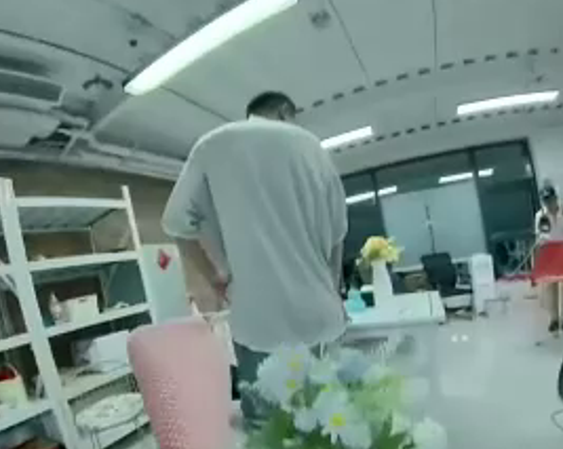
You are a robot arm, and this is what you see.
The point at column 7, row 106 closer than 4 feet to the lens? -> No.
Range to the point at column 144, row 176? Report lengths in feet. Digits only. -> 12
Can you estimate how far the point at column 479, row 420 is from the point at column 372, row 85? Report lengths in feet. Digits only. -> 11
